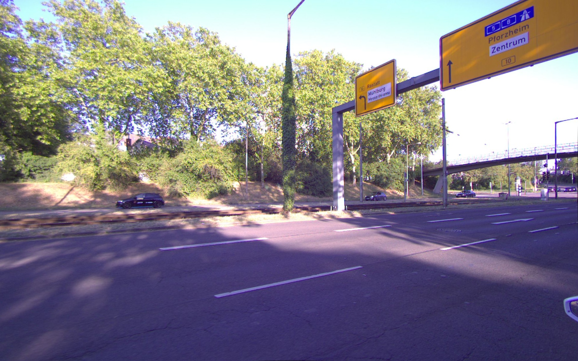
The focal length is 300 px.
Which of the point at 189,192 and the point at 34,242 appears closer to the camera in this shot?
the point at 34,242

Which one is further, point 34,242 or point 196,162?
point 196,162

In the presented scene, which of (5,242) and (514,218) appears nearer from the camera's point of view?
(5,242)

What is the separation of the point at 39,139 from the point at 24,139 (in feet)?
19.4

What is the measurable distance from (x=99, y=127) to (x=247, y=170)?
66.8ft

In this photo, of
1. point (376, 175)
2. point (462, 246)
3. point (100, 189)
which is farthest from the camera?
point (376, 175)

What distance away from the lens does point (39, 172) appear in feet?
112

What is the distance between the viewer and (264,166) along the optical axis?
44.1 metres

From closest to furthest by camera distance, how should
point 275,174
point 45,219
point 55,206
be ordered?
point 45,219, point 55,206, point 275,174

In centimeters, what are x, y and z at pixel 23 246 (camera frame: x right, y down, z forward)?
(-688, 159, 763)

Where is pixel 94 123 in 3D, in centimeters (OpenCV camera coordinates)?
(-2182, -635, 3293)

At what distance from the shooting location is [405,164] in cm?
5764

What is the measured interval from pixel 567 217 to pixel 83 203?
36.5 metres

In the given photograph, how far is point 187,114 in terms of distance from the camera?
41761 millimetres

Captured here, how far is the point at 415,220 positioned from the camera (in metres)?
13.3

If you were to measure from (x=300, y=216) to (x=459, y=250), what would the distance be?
778 centimetres

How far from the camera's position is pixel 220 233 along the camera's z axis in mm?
9552

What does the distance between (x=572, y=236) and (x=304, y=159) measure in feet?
138

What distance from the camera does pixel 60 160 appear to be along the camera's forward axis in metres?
35.6

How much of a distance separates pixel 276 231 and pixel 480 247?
5.93 metres

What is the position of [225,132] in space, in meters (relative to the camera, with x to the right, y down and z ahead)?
(-9.67, -7.15, 43.70)

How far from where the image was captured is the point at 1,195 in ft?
89.6

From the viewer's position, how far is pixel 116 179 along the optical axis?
113 ft
